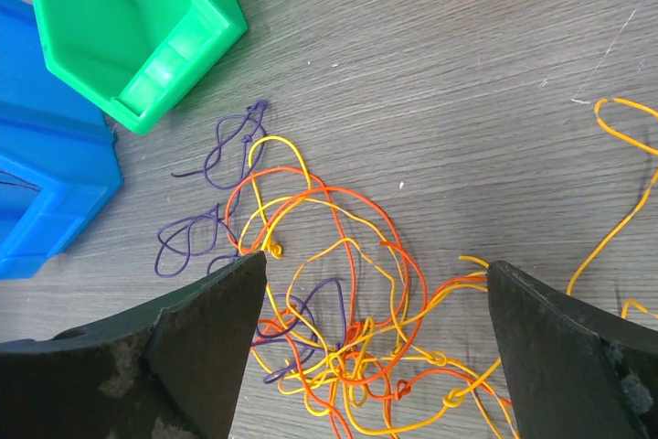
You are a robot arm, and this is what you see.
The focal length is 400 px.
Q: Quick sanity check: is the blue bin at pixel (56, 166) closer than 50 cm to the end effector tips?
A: Yes
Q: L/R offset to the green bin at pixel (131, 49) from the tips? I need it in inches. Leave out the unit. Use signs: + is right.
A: -8.0
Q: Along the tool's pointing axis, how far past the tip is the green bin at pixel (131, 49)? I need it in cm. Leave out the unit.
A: 22.9
